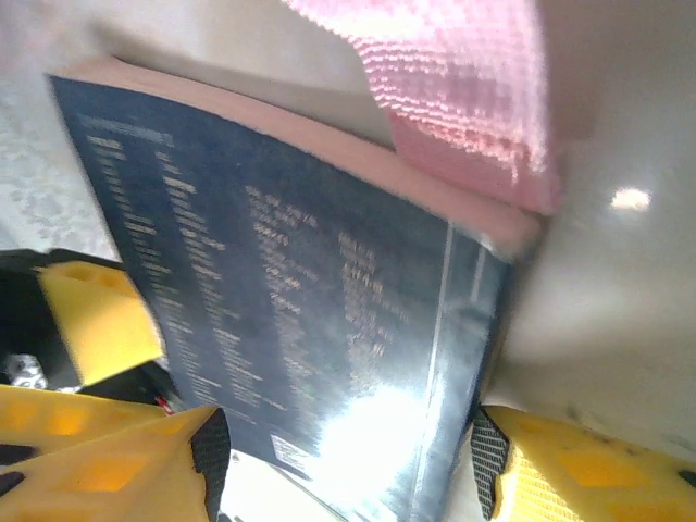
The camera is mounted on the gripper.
- The woven pink strap @ (457,98) is how far from the camera? Answer in centimeters. No need to be exact.
- 6cm or so.
- The surface at (400,331) is how far from the camera? Answer in centimeters. No need to be exact.
- 10cm or so.
- The surface at (207,49) is how far from the camera? Answer in centimeters. No need to be exact.
- 9cm or so.
- The surface at (331,44) is how far from the camera? Answer in centimeters. No need to be exact.
- 7cm or so.
